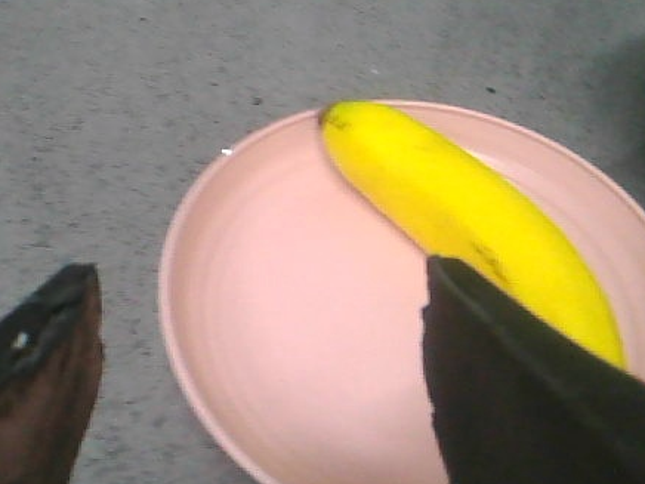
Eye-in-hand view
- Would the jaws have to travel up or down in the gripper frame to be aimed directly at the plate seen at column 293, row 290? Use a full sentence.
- In gripper coordinates, the vertical direction toward the plate seen at column 293, row 290 is down.
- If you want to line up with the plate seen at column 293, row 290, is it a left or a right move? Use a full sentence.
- To center on the plate, the arm must translate right.
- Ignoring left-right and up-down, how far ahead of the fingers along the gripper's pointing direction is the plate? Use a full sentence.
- In the pointing direction, the distance still to close between the jaws and the plate is 0.165 meters.
